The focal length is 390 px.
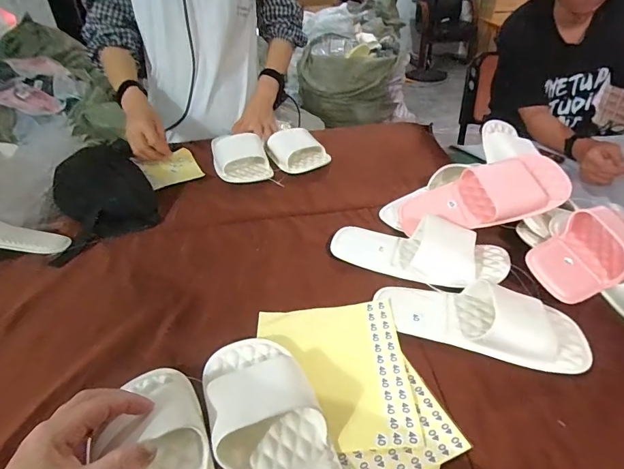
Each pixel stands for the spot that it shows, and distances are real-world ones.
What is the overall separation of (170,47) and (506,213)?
0.734 metres

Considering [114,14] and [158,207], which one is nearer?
[158,207]

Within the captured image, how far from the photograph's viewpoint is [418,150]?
82.1cm

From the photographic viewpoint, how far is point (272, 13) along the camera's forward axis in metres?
0.933

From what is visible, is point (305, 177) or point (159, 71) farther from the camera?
point (159, 71)

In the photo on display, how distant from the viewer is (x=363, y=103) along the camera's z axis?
2.434 metres

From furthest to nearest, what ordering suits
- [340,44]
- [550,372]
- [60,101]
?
[340,44] → [60,101] → [550,372]

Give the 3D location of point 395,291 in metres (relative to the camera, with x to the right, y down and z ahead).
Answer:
(0.104, 0.071, 0.489)

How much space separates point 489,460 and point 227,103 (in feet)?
2.741

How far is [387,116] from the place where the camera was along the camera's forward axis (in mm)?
2496

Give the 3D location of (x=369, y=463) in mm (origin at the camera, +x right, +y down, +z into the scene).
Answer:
(50, 197, 337)

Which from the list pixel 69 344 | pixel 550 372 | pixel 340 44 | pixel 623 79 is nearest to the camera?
pixel 550 372

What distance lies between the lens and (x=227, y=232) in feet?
2.090

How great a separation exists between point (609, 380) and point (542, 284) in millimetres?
118

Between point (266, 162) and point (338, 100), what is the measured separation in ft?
5.845

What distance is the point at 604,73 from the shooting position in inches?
48.83

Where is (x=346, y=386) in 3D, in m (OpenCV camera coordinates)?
(0.035, 0.154, 0.398)

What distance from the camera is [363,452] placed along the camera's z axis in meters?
0.344

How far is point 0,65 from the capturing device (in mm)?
1808

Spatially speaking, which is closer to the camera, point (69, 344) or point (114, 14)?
point (69, 344)

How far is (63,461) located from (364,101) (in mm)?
2422

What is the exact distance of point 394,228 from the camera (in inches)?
24.45

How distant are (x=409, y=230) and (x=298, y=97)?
7.136 ft
